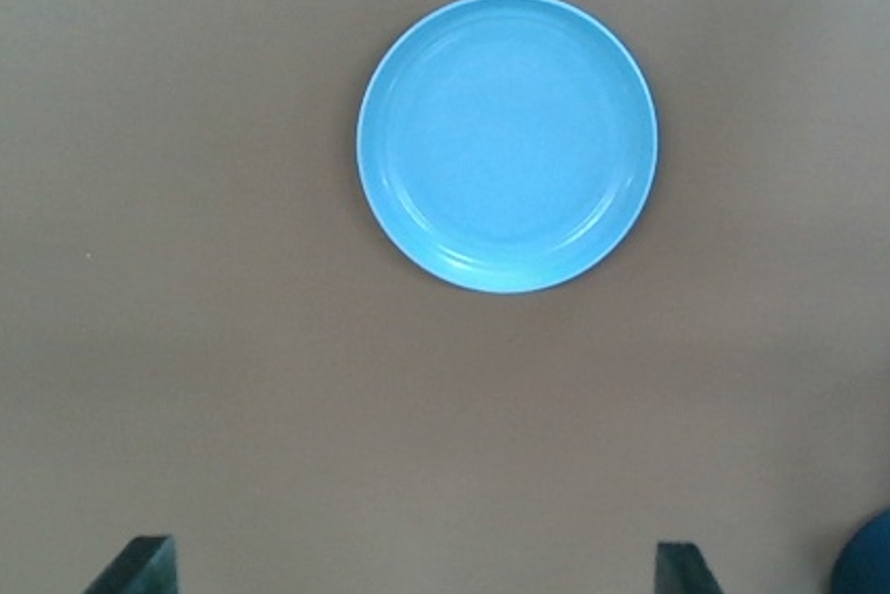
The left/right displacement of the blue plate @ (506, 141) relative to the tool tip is 1.4 inches right.
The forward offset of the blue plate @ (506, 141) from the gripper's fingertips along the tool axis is 15.9 inches.
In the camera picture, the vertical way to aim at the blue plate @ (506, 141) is up.
